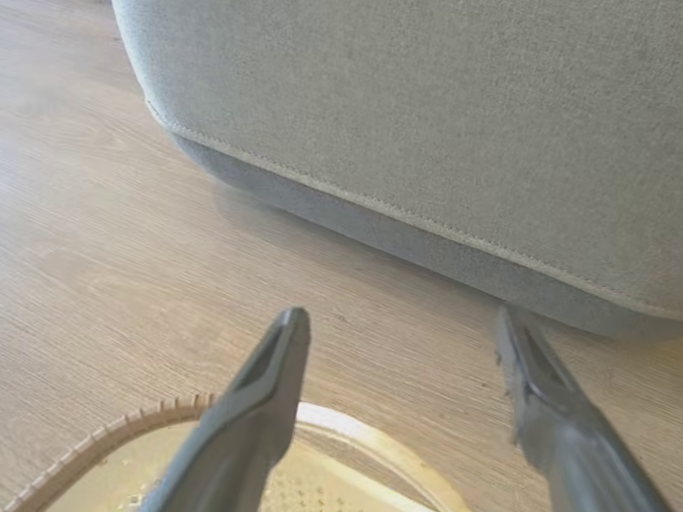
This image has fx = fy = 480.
I need the actual distance from the surface at (480,17) to the grey seat at (528,101), not the on-screen one. -> Approximately 5.5 centimetres.
Depth to the surface at (261,294), please. -> I'd say 48.6 centimetres.
From the camera's point of view, is the surface at (287,160) or the surface at (657,198) farther away? -> The surface at (287,160) is the more distant one.
From this vantage point, how far off is the grey seat at (528,101)? -> I'd say 27.5 centimetres.
Tell me the distance from the camera to the surface at (546,223). -> Estimated at 31.7 centimetres.
i need the depth for the surface at (480,17) -> The surface at (480,17) sits about 26.6 centimetres away.
Which sits in front relative to the camera, the surface at (49,205) or the surface at (224,57)? -> Pretty sure it's the surface at (224,57).
